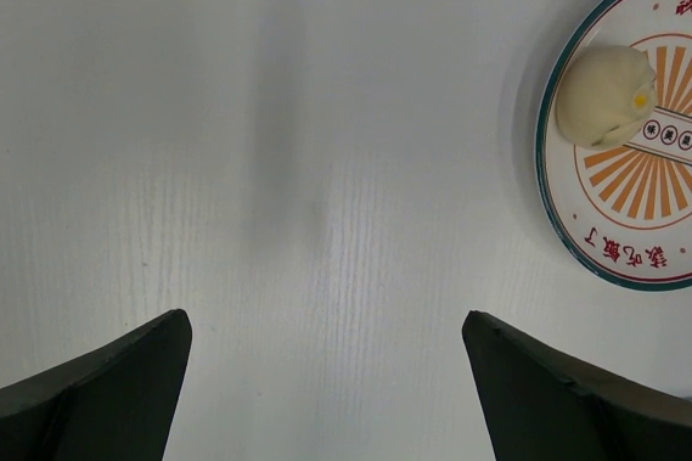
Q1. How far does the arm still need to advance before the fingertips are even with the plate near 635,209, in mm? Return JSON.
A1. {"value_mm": 154}

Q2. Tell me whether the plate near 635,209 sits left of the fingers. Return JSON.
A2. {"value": false}

